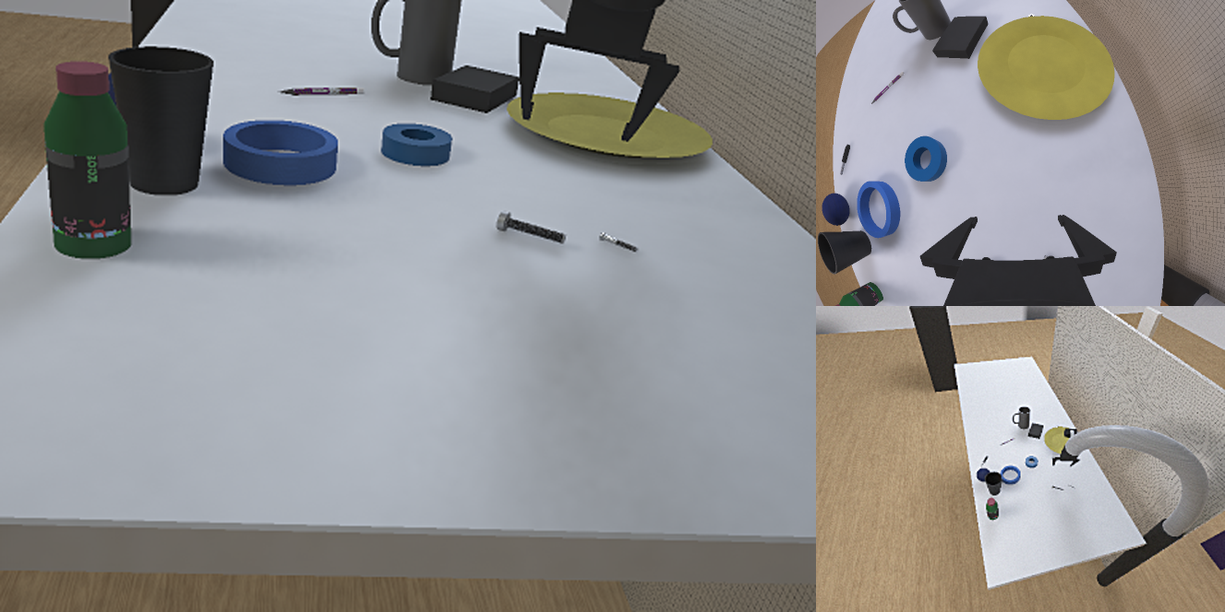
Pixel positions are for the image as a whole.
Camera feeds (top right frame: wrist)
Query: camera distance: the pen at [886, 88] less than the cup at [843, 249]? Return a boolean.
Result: False
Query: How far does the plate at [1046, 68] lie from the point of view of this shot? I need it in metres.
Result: Roughly 0.249 metres from the viewpoint.
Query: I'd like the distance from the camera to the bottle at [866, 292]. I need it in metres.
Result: The bottle at [866, 292] sits about 0.167 metres away.
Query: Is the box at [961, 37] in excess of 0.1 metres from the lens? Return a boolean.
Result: True
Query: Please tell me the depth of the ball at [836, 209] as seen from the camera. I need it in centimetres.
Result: Looks like 18.2 centimetres.
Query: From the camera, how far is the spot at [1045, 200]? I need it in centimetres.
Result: That's 22.1 centimetres.
